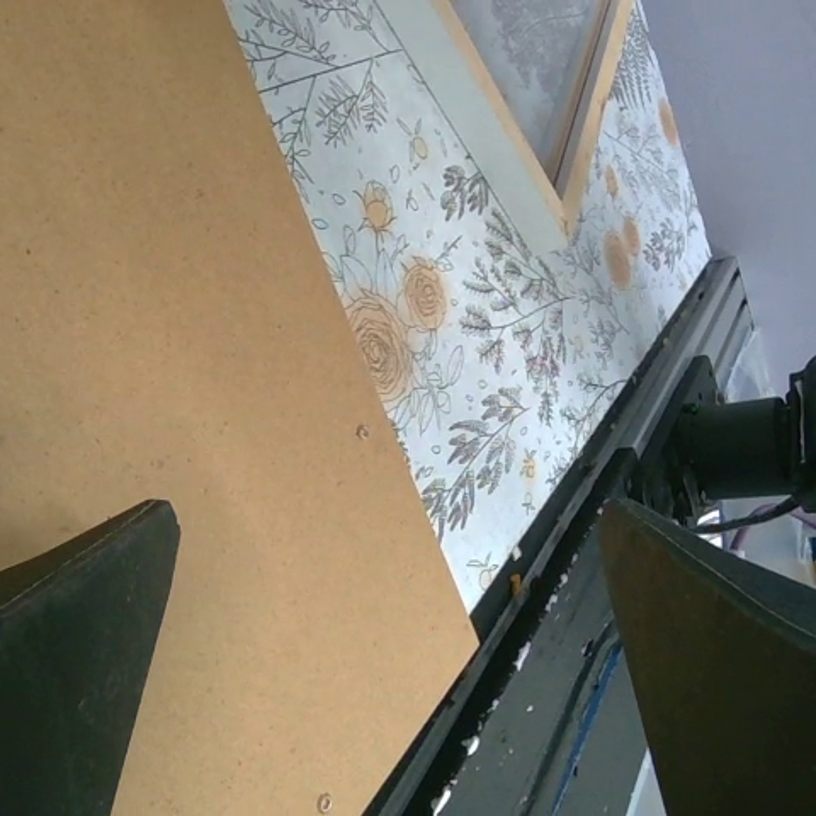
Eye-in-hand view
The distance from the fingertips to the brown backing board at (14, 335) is 9.1 centimetres.
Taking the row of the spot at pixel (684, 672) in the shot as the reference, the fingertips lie above it.
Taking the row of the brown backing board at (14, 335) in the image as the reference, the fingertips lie below it.
